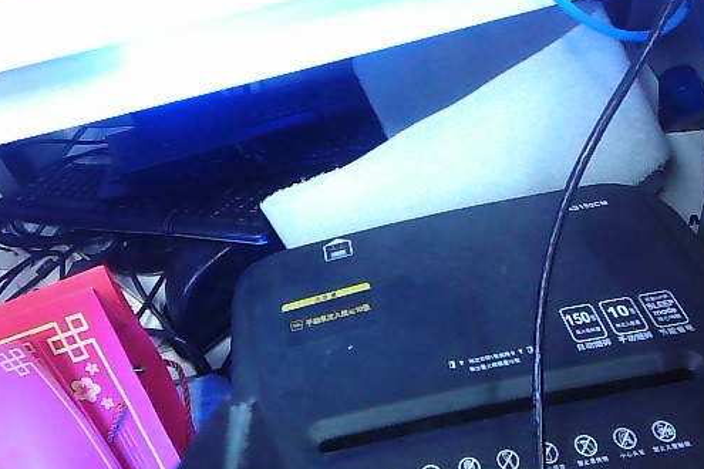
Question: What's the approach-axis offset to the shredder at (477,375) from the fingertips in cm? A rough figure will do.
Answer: 21

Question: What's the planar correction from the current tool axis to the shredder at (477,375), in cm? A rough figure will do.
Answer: right by 11 and down by 24

